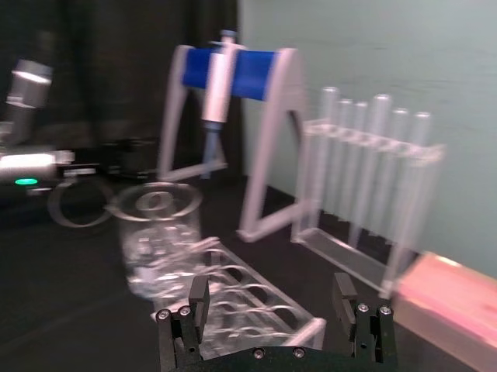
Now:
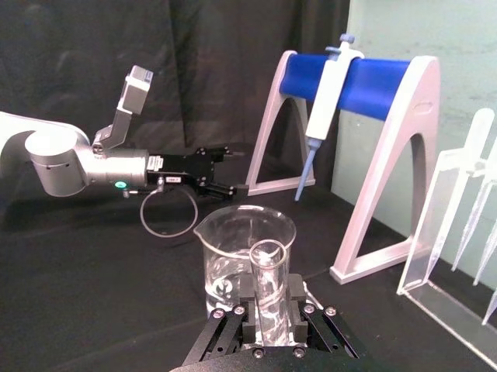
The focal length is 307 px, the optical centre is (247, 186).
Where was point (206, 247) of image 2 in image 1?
[120, 220]
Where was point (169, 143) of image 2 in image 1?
[78, 142]
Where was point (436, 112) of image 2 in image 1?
[303, 92]
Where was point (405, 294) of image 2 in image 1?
[300, 241]
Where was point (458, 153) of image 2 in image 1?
[319, 122]
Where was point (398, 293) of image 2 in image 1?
[295, 242]
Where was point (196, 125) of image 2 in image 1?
[106, 123]
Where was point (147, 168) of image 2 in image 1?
[56, 162]
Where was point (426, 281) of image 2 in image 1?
[314, 228]
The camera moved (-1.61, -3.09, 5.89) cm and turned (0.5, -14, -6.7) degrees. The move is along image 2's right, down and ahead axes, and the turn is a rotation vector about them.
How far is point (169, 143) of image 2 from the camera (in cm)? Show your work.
Same point in image 1: (78, 142)
Lens distortion: small
With the camera's turn undone = (78, 142) rotated by (-0.5, 14, 6.7) degrees = (171, 135)
Parallax in y = 135 - 143 = -8 px, too small to triangulate
Estimated depth: about 88.1 cm
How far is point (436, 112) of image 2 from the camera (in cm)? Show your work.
Same point in image 1: (303, 92)
Lens distortion: small
With the camera's turn undone = (303, 92) rotated by (-0.5, 14, 6.7) degrees = (397, 100)
Parallax in x = 397 - 436 = -39 px
Pixels from centre = 397 - 247 = 150 px
Depth = (focal length * move right - pixels from centre * move ahead) / parallax = (307 * (-1.61) - 150 * 5.89) / (-39) = (-494.27 - 883.5) / (-39) = -1377.77 / (-39) = 35.3 cm
